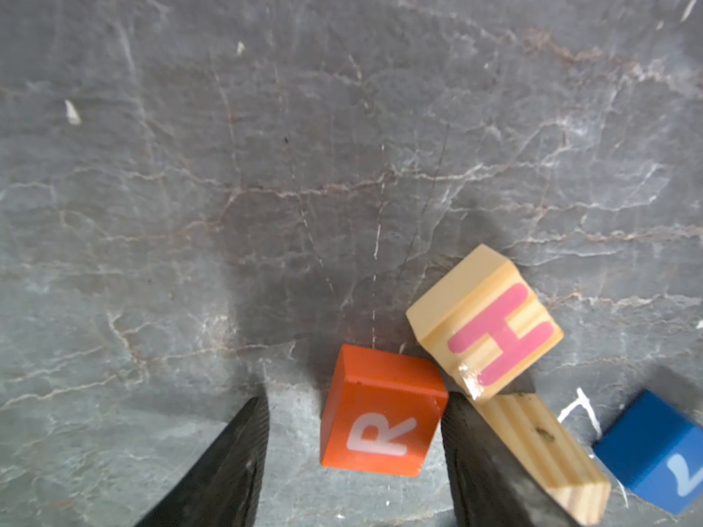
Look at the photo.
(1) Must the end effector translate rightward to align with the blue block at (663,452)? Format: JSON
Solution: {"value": true}
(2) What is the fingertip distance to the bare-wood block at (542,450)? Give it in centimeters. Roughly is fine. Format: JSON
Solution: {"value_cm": 5}
